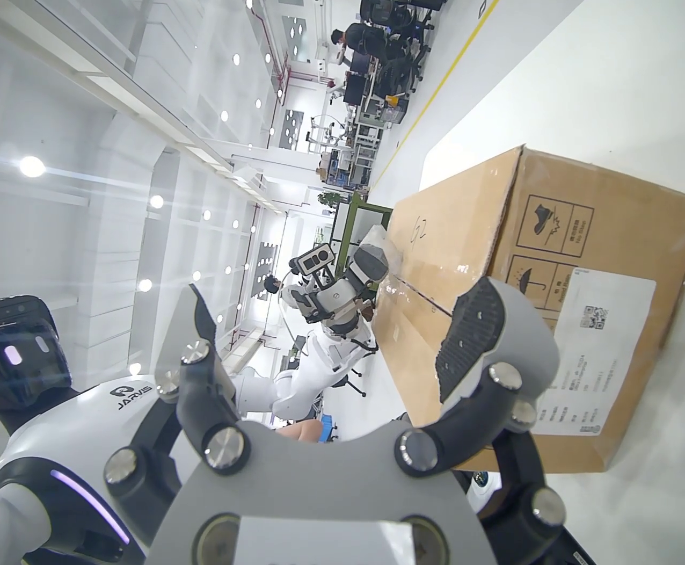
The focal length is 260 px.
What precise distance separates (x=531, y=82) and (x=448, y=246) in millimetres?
366

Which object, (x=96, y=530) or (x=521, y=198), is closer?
(x=521, y=198)

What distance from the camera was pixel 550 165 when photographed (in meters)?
0.147

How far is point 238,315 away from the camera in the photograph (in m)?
7.106

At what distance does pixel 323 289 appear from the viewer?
42.0cm

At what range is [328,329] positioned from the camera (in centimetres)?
42.7

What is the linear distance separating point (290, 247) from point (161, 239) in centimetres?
289.4

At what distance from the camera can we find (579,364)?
17.5 centimetres

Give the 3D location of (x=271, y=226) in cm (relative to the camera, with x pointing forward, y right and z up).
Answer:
(671.4, -191.0, 146.0)

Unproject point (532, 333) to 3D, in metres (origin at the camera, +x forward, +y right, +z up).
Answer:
(0.070, 0.053, -0.014)

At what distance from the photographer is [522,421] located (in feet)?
0.232

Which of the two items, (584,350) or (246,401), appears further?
(246,401)

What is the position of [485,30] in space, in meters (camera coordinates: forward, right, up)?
(1.815, 1.141, 1.993)

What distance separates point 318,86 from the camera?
18.563ft

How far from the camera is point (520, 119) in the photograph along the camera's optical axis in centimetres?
38.5

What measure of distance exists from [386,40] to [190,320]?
4861 mm

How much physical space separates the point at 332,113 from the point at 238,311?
5.641 meters

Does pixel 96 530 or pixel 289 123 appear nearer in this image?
pixel 96 530

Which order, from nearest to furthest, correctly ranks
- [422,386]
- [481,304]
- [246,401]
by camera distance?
[481,304]
[422,386]
[246,401]

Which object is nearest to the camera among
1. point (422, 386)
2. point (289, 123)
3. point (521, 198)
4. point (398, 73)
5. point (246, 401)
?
point (521, 198)

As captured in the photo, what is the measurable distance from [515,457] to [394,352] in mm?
265

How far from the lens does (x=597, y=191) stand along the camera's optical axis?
0.150m

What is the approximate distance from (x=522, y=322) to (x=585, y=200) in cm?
14.3
